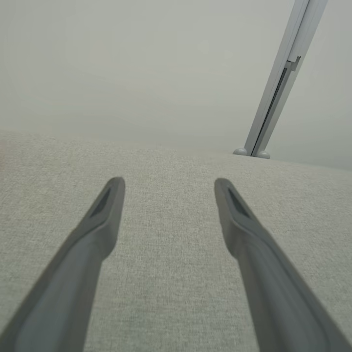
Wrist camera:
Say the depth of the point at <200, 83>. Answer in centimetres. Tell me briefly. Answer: Roughly 60.1 cm.
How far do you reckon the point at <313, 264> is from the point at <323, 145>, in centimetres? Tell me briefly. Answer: Approximately 59.5 cm.
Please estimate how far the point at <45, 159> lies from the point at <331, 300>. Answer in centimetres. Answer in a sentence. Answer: The distance is about 32.7 cm.
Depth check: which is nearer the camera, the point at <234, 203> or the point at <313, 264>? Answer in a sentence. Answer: The point at <234, 203> is in front.
